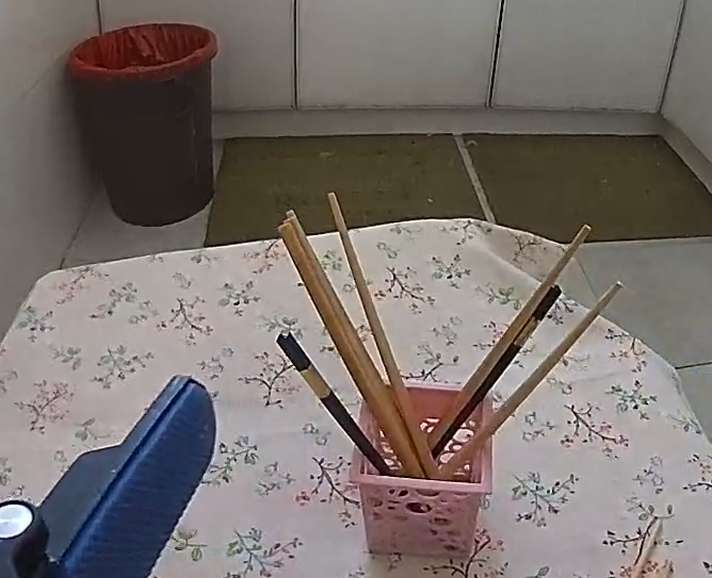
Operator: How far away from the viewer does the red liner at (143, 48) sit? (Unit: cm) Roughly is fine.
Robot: 113
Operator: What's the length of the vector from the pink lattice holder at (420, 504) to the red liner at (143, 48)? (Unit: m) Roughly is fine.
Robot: 1.04
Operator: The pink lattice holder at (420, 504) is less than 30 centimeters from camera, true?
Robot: No.
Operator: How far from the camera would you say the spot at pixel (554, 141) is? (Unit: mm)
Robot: 1393
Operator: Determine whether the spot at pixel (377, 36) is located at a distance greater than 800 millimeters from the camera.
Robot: Yes.
